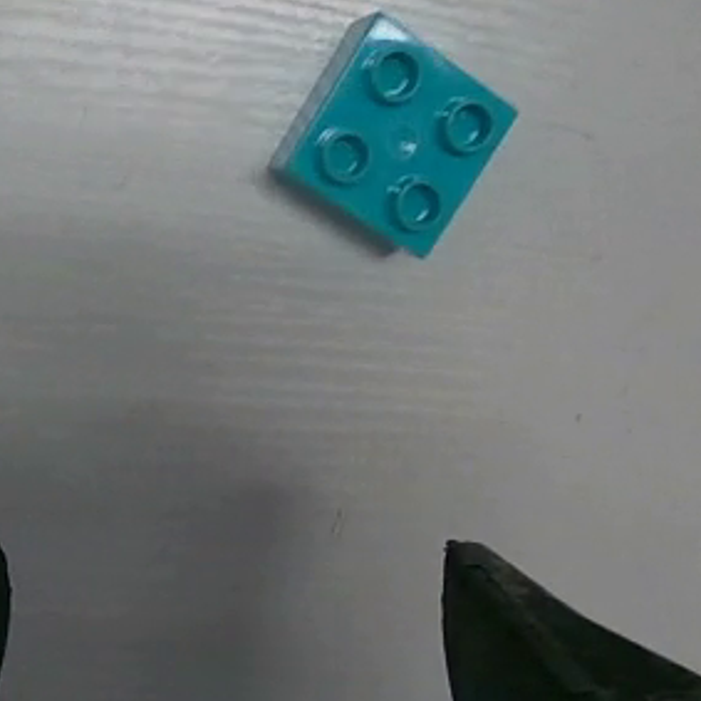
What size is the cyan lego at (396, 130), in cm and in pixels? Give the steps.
Real size ≈ 3.2 cm
Opposite edges: (344, 215), (442, 57)
Size in the image = √((442 - 344)² + (215 - 57)²) = 186 px
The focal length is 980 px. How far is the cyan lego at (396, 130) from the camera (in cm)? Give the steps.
Distance = focal length × real size / size in the image = 980 × 3.2 / 186 = 16.9 cm
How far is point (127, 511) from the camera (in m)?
0.208
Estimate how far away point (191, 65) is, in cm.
18.3
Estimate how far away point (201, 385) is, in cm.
20.2
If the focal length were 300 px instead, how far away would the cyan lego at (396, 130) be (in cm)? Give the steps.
Distance = focal length × real size / size in the image = 300 × 3.2 / 186 = 5.2 cm
